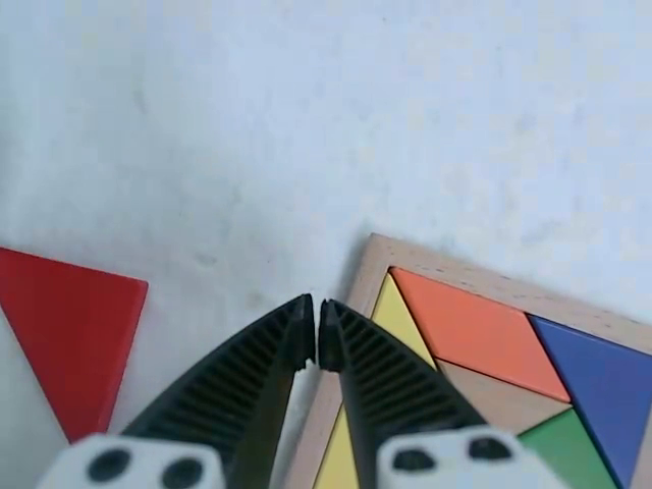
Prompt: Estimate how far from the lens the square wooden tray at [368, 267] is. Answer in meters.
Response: 0.174

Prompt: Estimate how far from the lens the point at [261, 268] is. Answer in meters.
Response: 0.182

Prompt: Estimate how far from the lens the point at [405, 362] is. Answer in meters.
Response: 0.101

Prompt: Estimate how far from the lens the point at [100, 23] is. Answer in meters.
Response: 0.202

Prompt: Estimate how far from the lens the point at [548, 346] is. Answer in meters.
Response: 0.168

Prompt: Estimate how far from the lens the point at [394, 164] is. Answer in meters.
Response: 0.185

